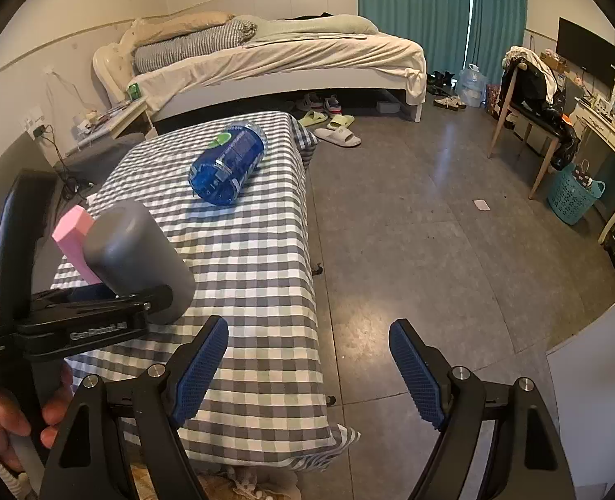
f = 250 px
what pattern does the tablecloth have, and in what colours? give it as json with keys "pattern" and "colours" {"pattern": "checked", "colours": ["black", "white"]}
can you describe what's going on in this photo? it's a bedroom with a cloth-covered table in front of a bed, and a chair with clothes piled on it over to the right. a gripper is in the foreground, and a hand and another black device show at the left edge. a few things sit on the table, and there are shoes on the grey floor near the bed.
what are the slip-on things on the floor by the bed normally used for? wearing on your feet
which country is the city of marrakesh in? marrakesh is in morocco.
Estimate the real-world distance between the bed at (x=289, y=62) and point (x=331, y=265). 1263 millimeters
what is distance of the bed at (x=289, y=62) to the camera 1232 millimeters
